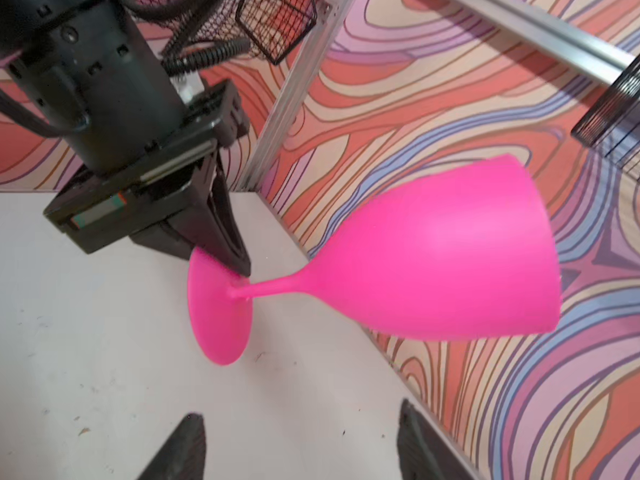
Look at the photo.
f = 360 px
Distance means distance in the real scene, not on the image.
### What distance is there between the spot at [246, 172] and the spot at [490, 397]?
57.0 centimeters.

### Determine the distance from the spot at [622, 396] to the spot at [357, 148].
47.2 centimeters.

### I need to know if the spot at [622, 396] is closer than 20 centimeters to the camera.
No.

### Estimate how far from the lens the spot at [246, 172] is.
76.2 centimeters.

